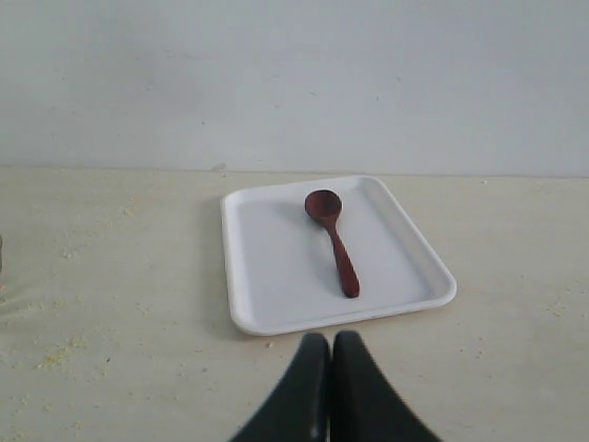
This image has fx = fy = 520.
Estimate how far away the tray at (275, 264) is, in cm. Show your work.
Real size ~ 19.8 cm
Opposite edges: (225, 266), (424, 238)
Apparent size = sqrt((424 - 225)**2 + (266 - 238)**2) = 201 px
Depth = focal length * real size / apparent size = 520 * 19.8 / 201 = 51.2 cm
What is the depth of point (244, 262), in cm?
50.4
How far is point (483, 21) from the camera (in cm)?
56.2
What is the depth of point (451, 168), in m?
0.668
